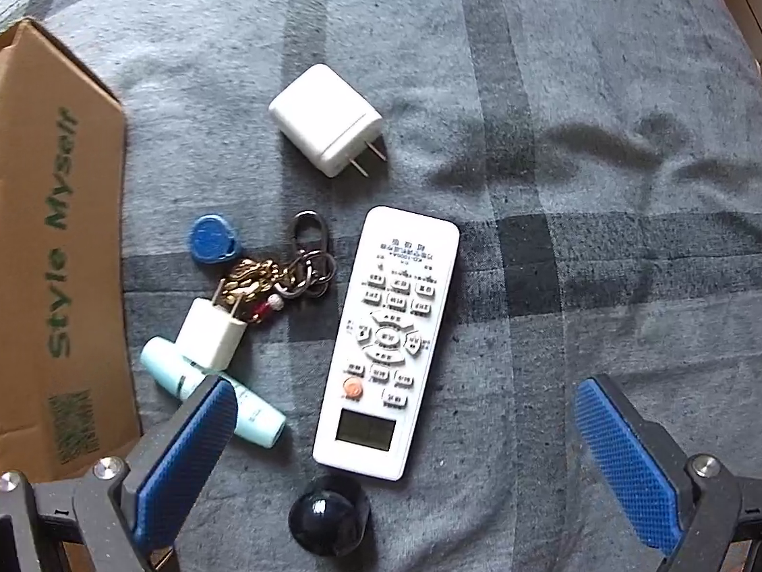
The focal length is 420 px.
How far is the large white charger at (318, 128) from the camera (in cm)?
22.0
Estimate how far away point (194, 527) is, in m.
0.19
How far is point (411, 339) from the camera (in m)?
0.20
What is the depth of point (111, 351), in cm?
18.4
